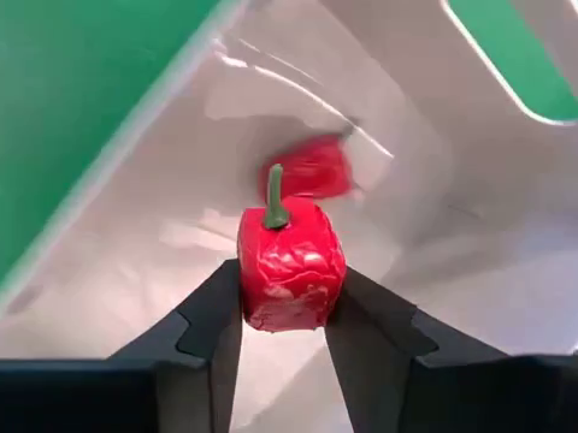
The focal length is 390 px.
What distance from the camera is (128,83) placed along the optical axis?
0.15 metres

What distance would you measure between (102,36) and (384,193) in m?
0.14

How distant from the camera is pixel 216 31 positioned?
154 millimetres

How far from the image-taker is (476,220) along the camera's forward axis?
198 millimetres

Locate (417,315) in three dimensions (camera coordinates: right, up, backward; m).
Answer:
(0.024, -0.018, -0.075)

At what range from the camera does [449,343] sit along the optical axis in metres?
0.07

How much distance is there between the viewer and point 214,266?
17.5 centimetres

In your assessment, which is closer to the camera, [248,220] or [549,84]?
[248,220]

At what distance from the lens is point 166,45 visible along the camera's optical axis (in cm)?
15.5

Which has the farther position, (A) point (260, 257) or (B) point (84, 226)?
(B) point (84, 226)

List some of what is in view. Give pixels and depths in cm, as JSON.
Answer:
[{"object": "red pepper", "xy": [289, 270], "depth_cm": 8.2}]

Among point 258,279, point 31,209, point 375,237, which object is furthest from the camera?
point 375,237

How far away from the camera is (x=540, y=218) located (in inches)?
7.37

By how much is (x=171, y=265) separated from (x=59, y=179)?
0.06m

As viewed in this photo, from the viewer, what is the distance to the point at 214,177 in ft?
0.55

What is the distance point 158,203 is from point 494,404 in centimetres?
14.4

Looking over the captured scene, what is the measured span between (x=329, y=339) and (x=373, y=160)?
0.11m

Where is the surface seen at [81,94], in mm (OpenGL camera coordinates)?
(-83, 49, -150)
